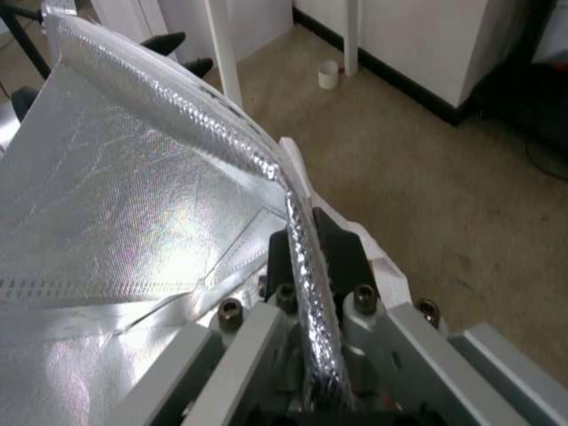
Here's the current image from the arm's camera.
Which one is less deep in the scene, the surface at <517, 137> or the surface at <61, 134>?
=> surface at <61, 134>
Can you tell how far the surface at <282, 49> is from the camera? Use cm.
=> 137.7
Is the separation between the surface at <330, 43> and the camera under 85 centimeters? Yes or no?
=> No.
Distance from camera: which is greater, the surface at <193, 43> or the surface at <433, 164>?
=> surface at <193, 43>
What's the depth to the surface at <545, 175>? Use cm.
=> 83.1
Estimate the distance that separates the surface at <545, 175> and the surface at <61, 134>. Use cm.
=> 111.4
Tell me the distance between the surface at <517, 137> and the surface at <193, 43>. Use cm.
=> 128.6
